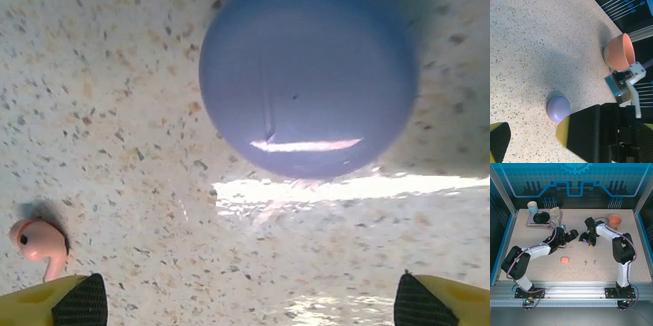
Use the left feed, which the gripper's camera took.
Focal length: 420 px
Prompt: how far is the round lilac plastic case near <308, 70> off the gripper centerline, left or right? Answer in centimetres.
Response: right by 1.2cm

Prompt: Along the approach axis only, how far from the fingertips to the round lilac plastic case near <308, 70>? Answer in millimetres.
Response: 18mm

